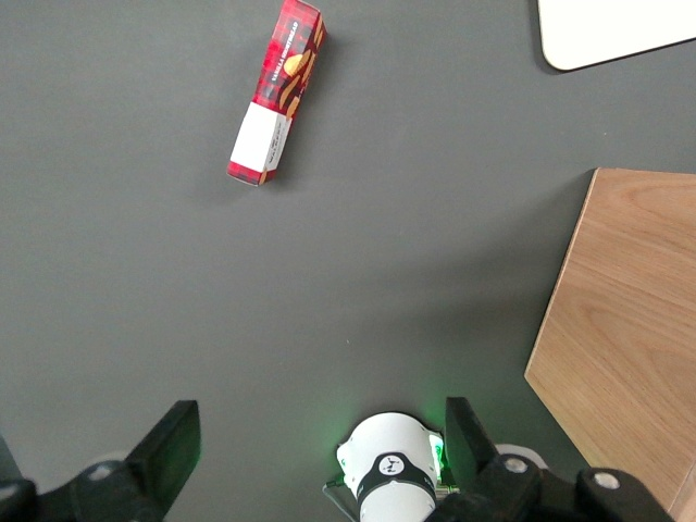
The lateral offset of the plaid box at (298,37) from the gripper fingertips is 4.5 cm left.
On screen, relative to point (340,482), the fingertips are higher.
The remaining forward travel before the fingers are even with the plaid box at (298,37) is 35.9 cm.
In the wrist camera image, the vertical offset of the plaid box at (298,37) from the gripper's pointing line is 25.6 cm up.
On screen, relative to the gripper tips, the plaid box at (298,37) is higher.
